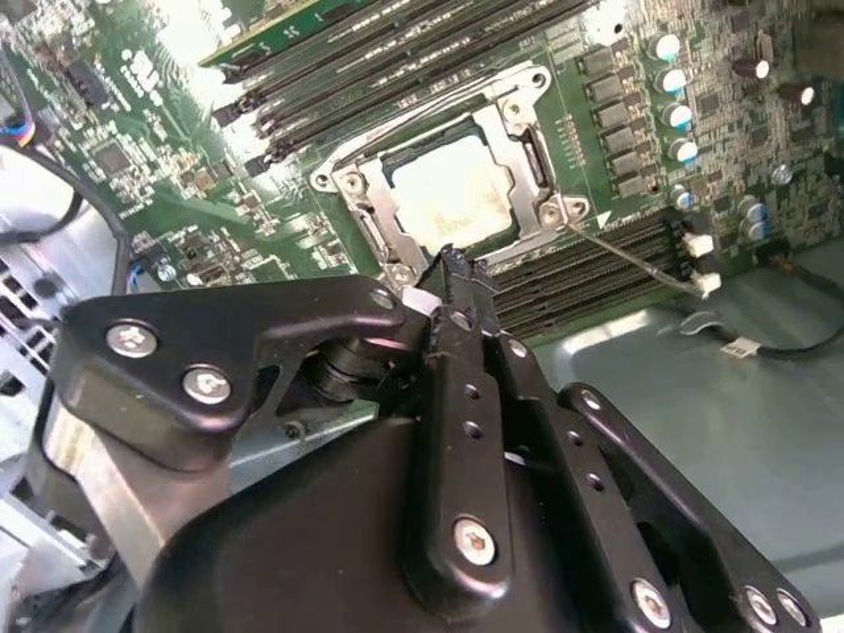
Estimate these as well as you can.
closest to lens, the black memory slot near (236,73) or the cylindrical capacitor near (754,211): The black memory slot.
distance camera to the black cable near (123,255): 21.4 centimeters.
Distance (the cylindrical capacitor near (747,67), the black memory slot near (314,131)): 16.4 centimeters.
